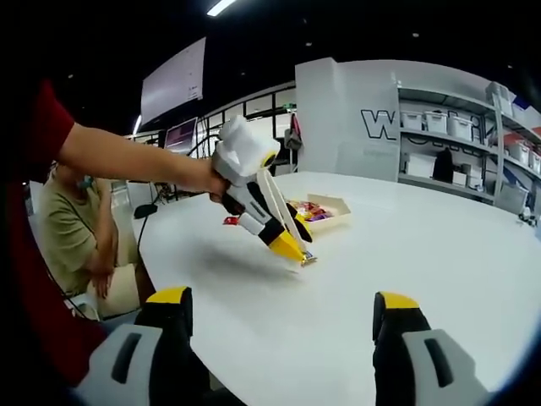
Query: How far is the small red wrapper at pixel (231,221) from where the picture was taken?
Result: The depth of the small red wrapper at pixel (231,221) is 43.4cm.
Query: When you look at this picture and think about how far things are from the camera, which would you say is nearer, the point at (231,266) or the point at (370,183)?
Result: From the camera's viewpoint, the closer of the point at (231,266) and the point at (370,183) is the point at (231,266).
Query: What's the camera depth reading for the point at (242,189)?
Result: The distance between the camera and the point at (242,189) comes out to 22.7cm.
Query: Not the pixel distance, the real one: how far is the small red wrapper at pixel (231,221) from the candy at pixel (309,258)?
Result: The 3D distance between the small red wrapper at pixel (231,221) and the candy at pixel (309,258) comes to 23.7cm.
